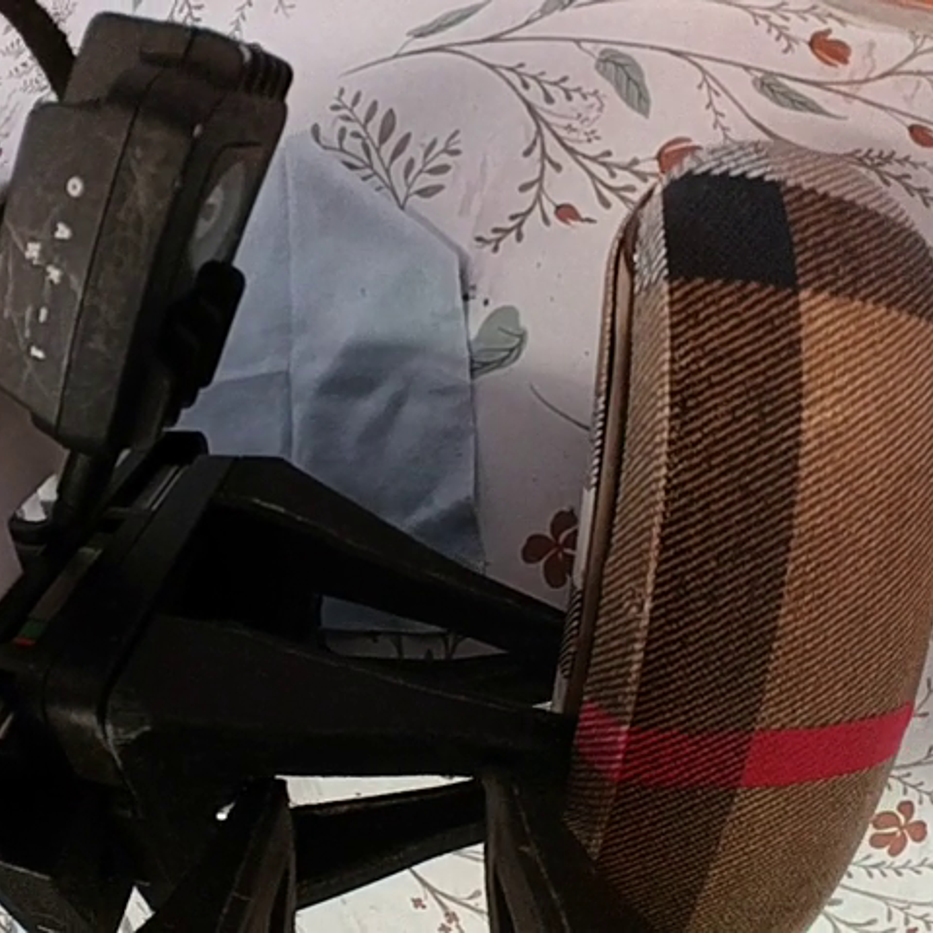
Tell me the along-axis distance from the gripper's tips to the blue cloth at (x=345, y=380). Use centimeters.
Still 9.6 centimeters.
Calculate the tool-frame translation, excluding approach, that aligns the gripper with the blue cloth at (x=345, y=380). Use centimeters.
The gripper should go 1.0 centimeters left and 3.6 centimeters up.
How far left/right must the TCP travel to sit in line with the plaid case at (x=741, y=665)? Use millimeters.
Looks like 45 millimeters right.
